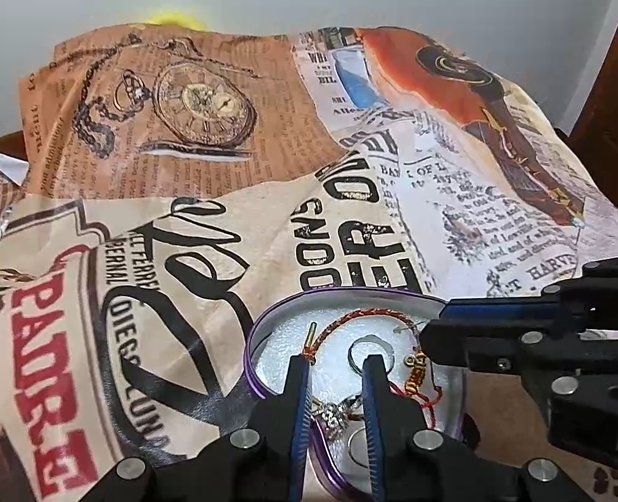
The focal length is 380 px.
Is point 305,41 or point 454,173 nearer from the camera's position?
point 454,173

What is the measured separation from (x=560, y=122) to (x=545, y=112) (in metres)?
0.172

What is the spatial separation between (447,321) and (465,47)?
5.299 ft

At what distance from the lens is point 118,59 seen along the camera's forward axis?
13.91 inches

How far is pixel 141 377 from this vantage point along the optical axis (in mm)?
158

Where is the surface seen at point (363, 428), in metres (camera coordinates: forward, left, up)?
(0.140, -0.022, -0.072)

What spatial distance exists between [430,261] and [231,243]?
12.9cm

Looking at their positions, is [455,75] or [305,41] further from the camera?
[305,41]

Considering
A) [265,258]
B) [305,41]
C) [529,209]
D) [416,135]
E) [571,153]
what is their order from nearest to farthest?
1. [265,258]
2. [529,209]
3. [416,135]
4. [571,153]
5. [305,41]

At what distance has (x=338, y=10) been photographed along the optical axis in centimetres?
111.9

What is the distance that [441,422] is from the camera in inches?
5.50

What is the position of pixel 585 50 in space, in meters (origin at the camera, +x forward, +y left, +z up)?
(1.396, -1.447, 1.124)

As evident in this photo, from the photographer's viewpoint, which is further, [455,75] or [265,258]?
[455,75]

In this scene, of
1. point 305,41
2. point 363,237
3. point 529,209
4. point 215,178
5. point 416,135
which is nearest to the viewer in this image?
point 363,237

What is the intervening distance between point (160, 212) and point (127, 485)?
301 mm

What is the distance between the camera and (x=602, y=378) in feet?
0.221

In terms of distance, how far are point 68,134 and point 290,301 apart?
1.043ft

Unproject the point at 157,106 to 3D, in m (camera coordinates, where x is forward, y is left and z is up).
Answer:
(0.368, 0.168, 0.159)

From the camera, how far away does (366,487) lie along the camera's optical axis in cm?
12.0

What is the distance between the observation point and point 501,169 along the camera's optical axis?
0.361m

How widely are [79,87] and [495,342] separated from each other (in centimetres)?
43.5

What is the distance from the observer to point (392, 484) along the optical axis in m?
0.066

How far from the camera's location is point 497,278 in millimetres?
220
